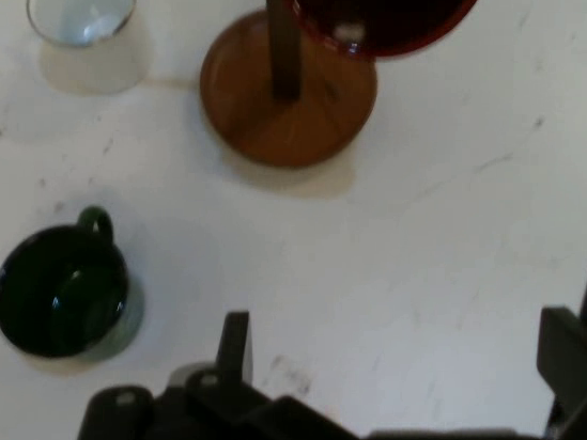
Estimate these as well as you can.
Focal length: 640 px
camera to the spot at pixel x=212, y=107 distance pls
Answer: 54.2 centimetres
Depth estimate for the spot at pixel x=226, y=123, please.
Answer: 53.8 centimetres
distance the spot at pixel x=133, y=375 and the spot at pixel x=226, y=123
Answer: 21.5 centimetres
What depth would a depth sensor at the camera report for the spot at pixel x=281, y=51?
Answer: 47.9 centimetres
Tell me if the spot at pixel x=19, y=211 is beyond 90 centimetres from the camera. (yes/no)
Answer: No
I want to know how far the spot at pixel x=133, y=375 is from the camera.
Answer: 48.9 centimetres
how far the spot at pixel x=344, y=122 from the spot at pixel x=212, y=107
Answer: 11.2 centimetres
